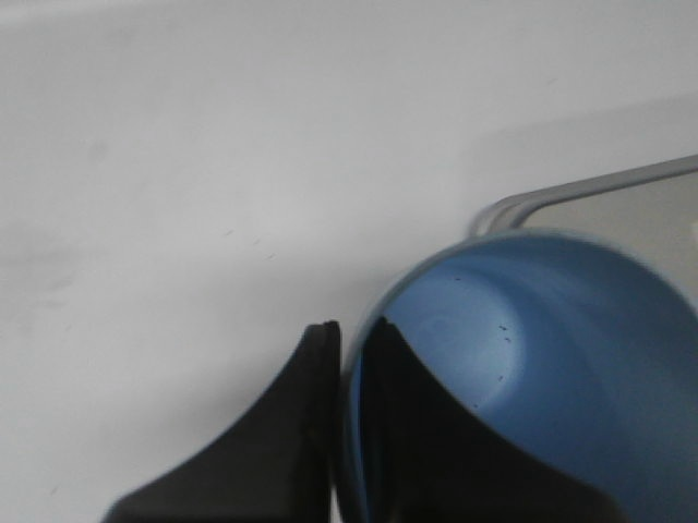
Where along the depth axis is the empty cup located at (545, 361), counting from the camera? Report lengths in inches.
7.0
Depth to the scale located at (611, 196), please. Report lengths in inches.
8.8
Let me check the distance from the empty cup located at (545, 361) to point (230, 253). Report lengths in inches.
5.5
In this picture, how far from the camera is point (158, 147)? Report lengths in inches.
9.7
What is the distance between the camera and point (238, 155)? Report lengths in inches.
9.8
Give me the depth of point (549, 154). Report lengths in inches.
10.5
